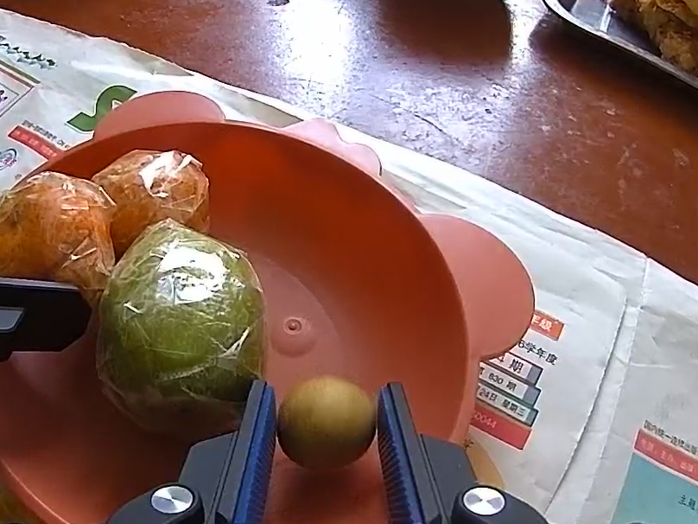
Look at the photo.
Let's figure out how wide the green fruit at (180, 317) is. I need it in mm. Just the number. 42
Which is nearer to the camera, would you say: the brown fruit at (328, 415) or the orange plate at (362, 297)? brown fruit
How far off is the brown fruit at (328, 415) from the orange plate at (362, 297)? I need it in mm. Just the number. 49
